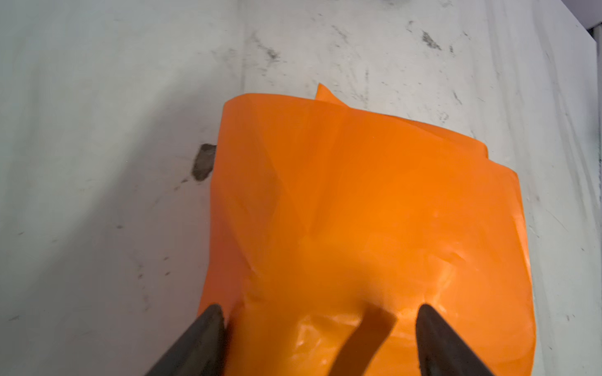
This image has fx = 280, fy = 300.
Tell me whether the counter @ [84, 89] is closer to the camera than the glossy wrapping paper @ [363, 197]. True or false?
False

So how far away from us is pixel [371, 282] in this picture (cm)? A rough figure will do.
10 cm

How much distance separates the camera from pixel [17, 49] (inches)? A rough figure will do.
6 in

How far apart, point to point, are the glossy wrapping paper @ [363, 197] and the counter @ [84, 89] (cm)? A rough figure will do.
16 cm

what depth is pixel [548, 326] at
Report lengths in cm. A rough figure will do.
27 cm

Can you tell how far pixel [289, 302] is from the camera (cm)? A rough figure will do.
10 cm

